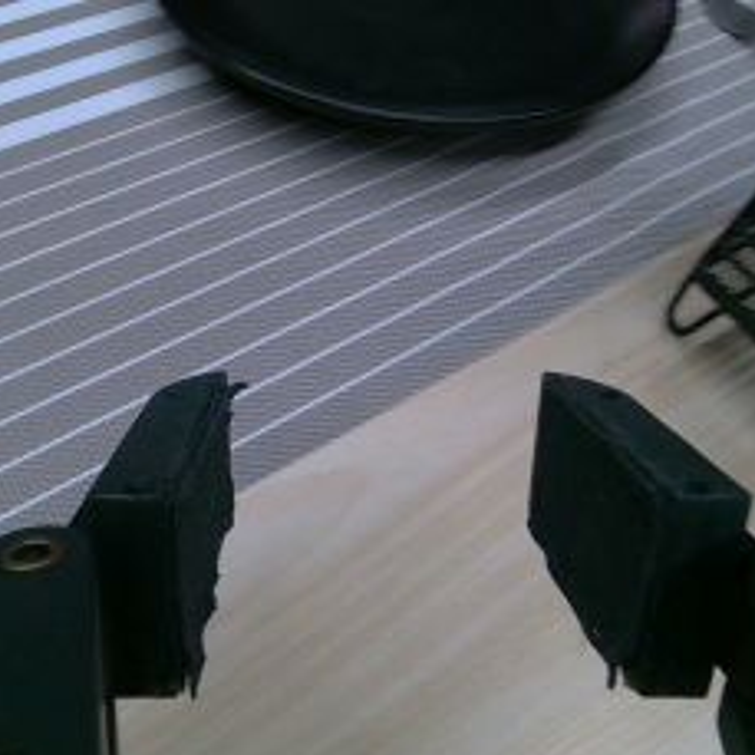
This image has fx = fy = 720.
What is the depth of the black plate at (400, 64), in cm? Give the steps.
Physical size ~ 14.9 cm
Edges: (219, 65), (647, 65)
Size in the image = 647 - 219 = 428 px
Depth = focal length * physical size / size in the image = 720 * 14.9 / 428 = 25.1 cm
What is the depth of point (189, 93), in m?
0.265
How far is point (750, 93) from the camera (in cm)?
29.1
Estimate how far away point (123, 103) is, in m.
0.260
